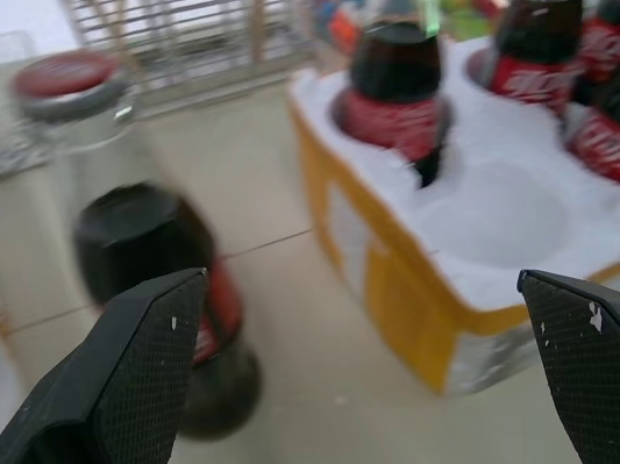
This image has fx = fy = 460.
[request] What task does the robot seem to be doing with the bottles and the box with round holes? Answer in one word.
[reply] Packing
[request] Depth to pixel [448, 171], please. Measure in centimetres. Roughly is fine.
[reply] 23 cm
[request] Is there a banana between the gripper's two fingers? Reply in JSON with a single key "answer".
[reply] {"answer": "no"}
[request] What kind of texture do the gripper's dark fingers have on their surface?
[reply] A fine grid of small bumps
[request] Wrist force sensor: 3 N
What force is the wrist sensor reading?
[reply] The wrist force sensor reads 3 N.
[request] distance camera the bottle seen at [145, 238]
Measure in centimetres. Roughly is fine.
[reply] 16 cm
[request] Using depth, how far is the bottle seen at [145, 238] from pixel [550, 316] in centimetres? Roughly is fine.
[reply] 12 cm
